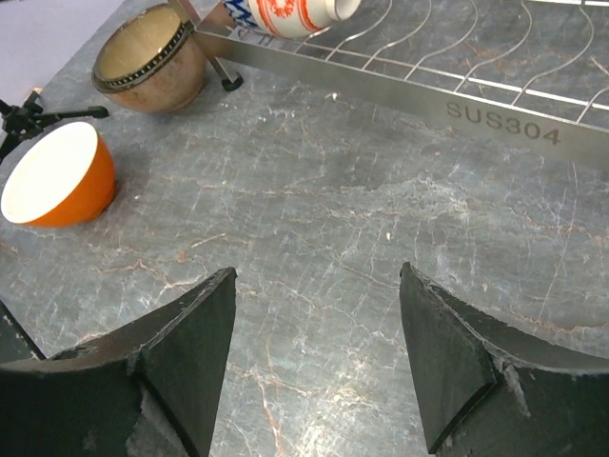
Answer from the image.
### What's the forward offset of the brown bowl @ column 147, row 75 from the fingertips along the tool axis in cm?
27.9

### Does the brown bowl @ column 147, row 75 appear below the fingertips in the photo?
no

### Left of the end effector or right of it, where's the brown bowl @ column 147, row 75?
left

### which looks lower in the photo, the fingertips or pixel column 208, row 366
pixel column 208, row 366

